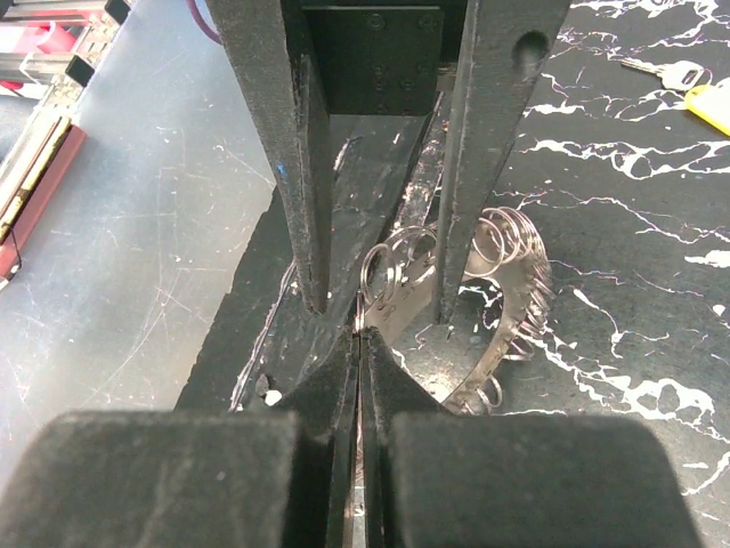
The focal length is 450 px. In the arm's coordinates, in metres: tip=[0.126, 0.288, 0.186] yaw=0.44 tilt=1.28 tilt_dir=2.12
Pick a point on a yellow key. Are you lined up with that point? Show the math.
Yellow key: at (708, 102)
Going straight down, the gripper lands at: (447, 402)
Gap right in the image ≈ 0.193 m
Gap up in the image ≈ 0.189 m
Image right, in the arm's axes = (cos(yaw), sin(yaw)) = (cos(0.44), sin(0.44)) = (0.905, 0.426)
Image up, in the arm's axes = (-sin(yaw), cos(yaw)) = (-0.426, 0.905)
Move = gap right * image right + gap up * image up = 0.193 * (0.905, 0.426) + 0.189 * (-0.426, 0.905) = (0.094, 0.253) m
Goal = tip + move = (0.126, 0.288) + (0.094, 0.253) = (0.220, 0.541) m
Length of the move = sqrt(0.094^2 + 0.253^2) = 0.270 m
Lined up (within 0.02 m)? 0.270 >= 0.02, so no
